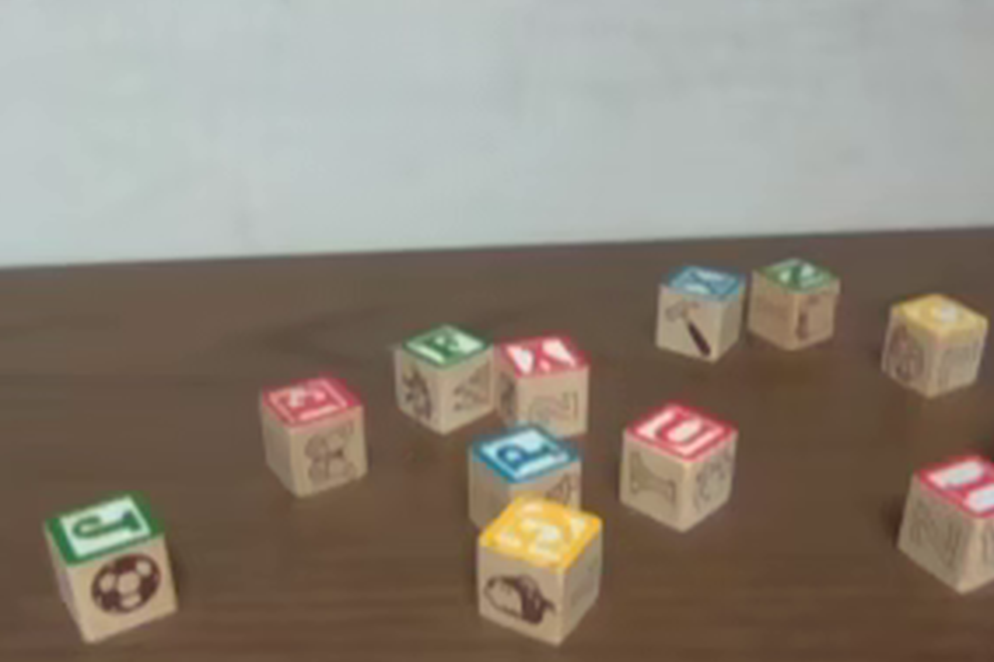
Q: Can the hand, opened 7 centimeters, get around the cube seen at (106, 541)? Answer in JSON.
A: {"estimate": true}
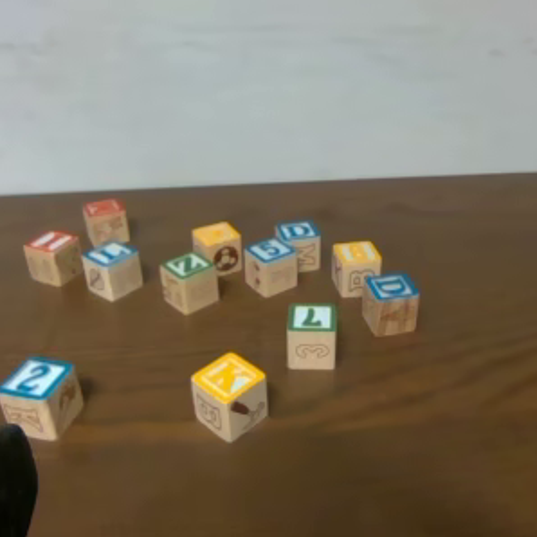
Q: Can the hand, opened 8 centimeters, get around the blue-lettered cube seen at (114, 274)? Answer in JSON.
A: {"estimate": true}
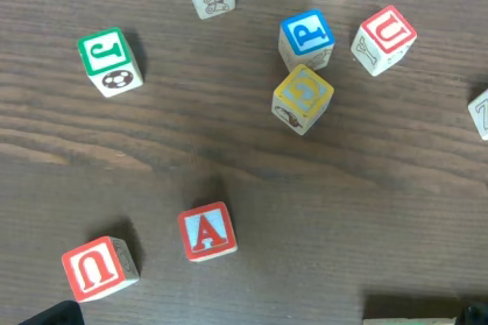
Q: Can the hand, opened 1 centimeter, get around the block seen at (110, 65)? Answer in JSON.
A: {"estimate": false}
